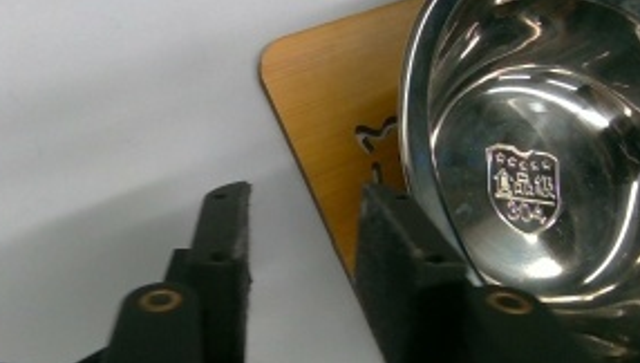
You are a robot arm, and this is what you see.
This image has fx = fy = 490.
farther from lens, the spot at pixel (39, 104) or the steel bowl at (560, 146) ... The steel bowl at (560, 146)
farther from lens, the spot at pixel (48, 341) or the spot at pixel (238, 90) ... The spot at pixel (238, 90)
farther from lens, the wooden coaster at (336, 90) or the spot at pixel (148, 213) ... The wooden coaster at (336, 90)
